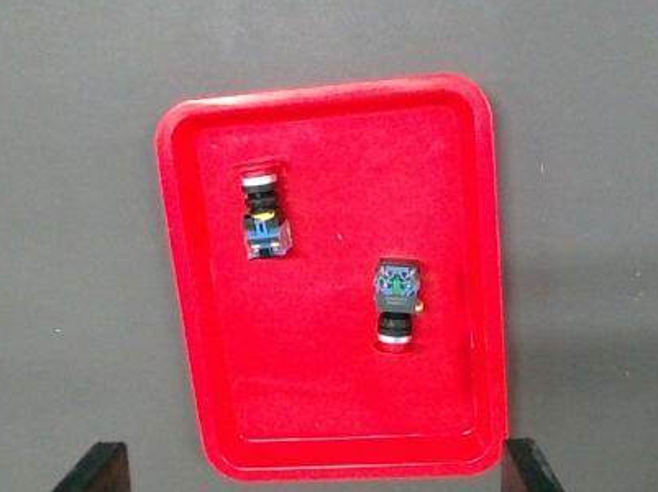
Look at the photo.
How far would I have to move to get from point (419, 177) to point (412, 199) in a straight line? (in centimetres) Digits only. 1.8
what is distance of point (566, 251) to the camera
(in centimetres) Digits only. 50.8
Camera distance of point (384, 300)? (in centimetres) Digits only. 51.0
Give the depth of point (284, 318) relative to the camera. (in centimetres) Digits only. 55.5
Checking: how far is point (384, 300) from point (284, 318)? (in centimetres) Digits only. 9.7
Give an estimate of the distance between point (327, 440) and point (566, 251). (in centimetres) Digits only. 26.7
